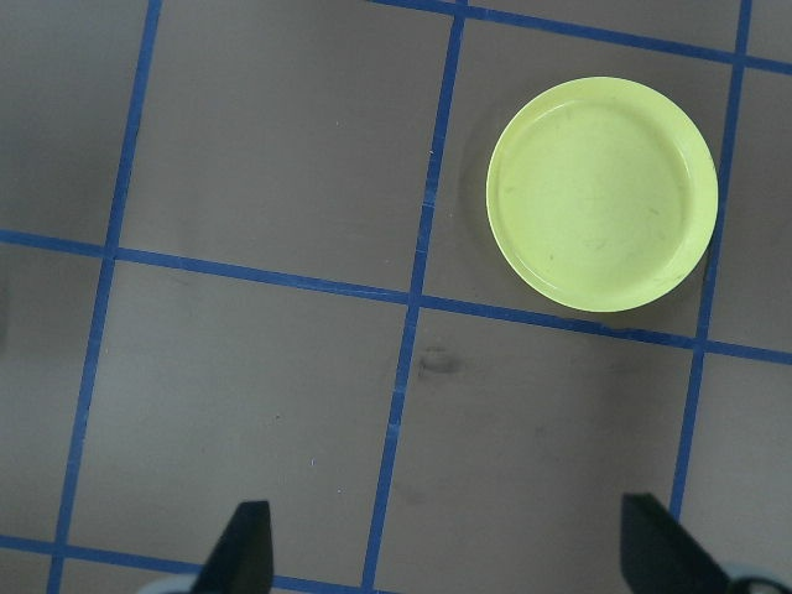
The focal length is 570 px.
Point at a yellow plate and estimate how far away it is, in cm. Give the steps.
Pixel: (603, 191)
Edges: (602, 77), (602, 312)
Span in pixels = 312 − 77 = 235 px
True span ≈ 18.5 cm
Depth = focal length × true span ÷ span in pixels = 570 × 18.5 ÷ 235 = 44.9 cm
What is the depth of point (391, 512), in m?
0.457
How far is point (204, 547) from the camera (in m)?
0.452
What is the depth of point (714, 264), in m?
0.468
